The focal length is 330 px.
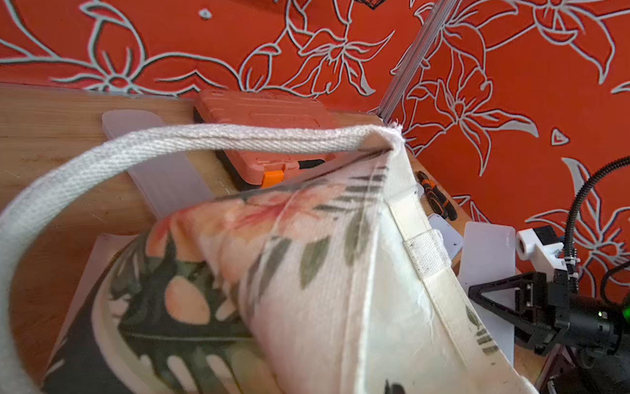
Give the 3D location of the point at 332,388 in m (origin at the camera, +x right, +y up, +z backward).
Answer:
(0.004, -0.042, -0.074)

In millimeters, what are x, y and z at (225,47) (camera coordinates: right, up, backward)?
(-157, 255, -651)

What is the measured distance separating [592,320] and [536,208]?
0.495m

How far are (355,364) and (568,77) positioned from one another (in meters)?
0.850

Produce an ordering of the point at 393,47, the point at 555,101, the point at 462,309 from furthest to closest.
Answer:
the point at 393,47, the point at 555,101, the point at 462,309

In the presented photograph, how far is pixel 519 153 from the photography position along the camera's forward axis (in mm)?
755

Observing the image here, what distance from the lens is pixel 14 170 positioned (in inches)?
16.44

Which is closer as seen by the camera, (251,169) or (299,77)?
(251,169)

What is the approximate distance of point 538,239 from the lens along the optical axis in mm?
418

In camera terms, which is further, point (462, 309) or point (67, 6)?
point (67, 6)

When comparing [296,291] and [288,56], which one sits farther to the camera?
[288,56]

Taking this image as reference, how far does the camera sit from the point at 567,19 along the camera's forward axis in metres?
0.650

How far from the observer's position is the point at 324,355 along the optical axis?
0.081 metres

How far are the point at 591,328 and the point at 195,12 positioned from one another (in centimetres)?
70.1

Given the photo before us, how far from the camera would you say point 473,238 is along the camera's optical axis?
0.463m

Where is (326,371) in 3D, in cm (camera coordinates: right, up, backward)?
(0.3, -4.0, -7.7)

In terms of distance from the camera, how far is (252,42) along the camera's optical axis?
0.673m

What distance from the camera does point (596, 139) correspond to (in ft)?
2.063

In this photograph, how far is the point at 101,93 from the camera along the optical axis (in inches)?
22.93

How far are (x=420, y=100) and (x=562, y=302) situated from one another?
28.75 inches

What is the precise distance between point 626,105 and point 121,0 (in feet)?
2.967

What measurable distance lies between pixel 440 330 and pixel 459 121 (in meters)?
0.729

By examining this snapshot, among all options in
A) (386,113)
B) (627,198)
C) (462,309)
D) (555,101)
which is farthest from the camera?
(386,113)
